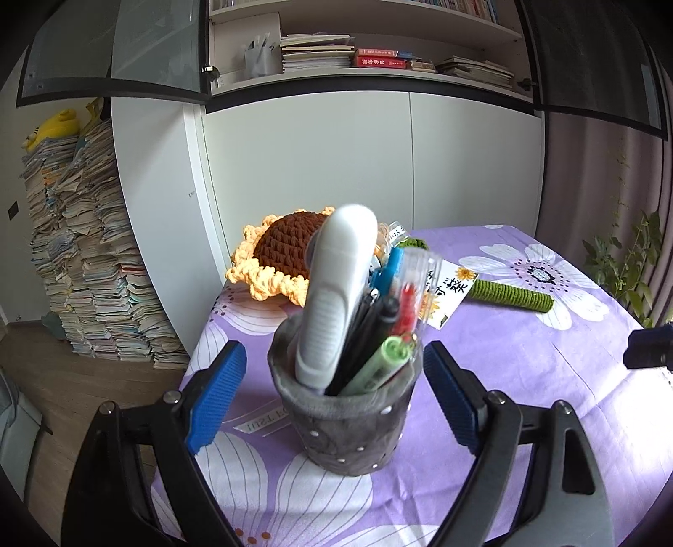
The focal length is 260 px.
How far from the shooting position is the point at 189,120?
44.3 cm

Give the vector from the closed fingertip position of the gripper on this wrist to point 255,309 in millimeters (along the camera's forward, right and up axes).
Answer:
(171, -100, -7)

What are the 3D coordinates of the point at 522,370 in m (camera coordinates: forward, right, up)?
(0.182, 0.170, -0.088)

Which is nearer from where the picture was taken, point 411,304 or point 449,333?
point 411,304

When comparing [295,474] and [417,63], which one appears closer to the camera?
[295,474]

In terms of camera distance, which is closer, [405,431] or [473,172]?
[405,431]

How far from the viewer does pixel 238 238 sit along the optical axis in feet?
2.145

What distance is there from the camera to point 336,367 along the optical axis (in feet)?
0.308

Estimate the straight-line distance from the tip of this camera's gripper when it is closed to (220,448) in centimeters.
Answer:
13.0

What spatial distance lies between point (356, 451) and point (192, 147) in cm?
63.7

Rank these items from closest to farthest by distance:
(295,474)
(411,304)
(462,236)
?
1. (411,304)
2. (295,474)
3. (462,236)

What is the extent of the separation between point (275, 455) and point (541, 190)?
103.9cm

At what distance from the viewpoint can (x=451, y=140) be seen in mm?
584

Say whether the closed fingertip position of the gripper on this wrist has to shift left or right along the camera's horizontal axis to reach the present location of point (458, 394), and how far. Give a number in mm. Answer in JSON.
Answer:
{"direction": "right", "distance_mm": 42}

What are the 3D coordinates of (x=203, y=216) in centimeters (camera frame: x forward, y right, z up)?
(55.2, -32.5, 14.2)

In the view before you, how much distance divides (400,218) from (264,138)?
414 millimetres

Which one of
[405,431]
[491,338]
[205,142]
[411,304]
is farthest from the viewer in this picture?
[205,142]

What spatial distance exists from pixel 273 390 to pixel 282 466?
0.236 ft

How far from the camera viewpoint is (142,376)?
2.583ft

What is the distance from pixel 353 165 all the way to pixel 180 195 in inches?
16.91

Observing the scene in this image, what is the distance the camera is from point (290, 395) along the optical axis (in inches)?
3.53

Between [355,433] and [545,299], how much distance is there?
0.283 metres

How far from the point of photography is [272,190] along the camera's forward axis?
1.980 feet

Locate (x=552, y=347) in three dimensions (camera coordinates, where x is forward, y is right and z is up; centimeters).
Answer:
(19.3, 22.4, -7.6)

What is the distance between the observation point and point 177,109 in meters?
0.407

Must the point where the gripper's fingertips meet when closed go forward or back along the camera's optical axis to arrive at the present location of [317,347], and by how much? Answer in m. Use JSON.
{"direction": "back", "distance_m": 0.046}

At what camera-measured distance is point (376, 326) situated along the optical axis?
85 millimetres
